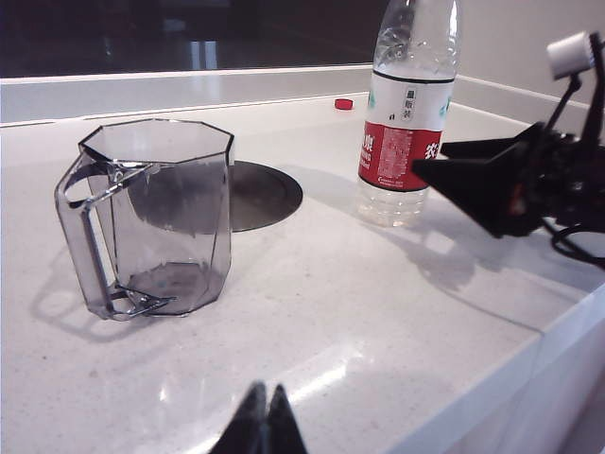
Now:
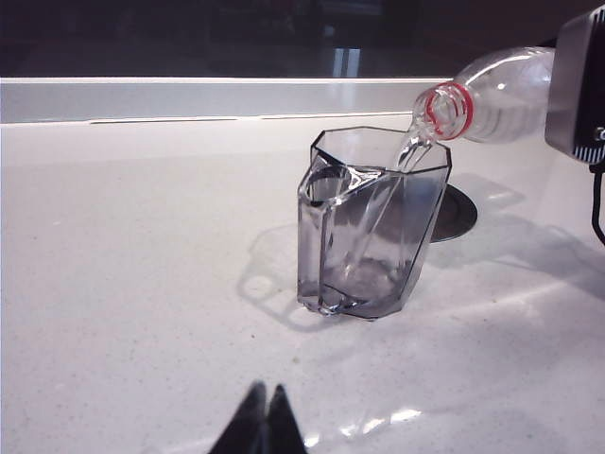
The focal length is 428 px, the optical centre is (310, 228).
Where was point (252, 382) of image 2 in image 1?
[39, 407]
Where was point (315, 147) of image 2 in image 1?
[83, 144]
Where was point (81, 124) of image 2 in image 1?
out of view
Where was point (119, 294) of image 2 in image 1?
out of view
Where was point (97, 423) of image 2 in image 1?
out of view
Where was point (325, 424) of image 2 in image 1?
[120, 432]
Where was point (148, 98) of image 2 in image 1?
out of view
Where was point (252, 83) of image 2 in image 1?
[66, 81]
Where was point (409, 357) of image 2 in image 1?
[219, 345]
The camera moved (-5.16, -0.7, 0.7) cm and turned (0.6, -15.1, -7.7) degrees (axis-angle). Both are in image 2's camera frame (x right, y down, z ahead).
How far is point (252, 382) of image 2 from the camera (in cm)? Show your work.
In image 1: (39, 407)
Lens distortion: small
Corrected for the turn = (39, 407) rotated by (-0.6, 15.1, 7.7) degrees = (158, 364)
Parallax in x = 158 - 252 = -94 px
Pixels from centre = 158 - 310 = -152 px
Depth = (focal length * move right - pixels from centre * move ahead) / parallax = (428 * (-5.16) - (-152) * 0.7) / (-94) = (-2208.48 - (-106.4)) / (-94) = -2102.08 / (-94) = 22.4 cm
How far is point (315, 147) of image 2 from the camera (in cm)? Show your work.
In image 1: (83, 144)
Lens distortion: small
Corrected for the turn = (83, 144) rotated by (-0.6, 15.1, 7.7) degrees = (224, 136)
Parallax in x = 224 - 315 = -91 px
Pixels from centre = 224 - 310 = -86 px
Depth = (focal length * move right - pixels from centre * move ahead) / parallax = (428 * (-5.16) - (-86) * 0.7) / (-91) = (-2208.48 - (-60.2)) / (-91) = -2148.28 / (-91) = 23.6 cm
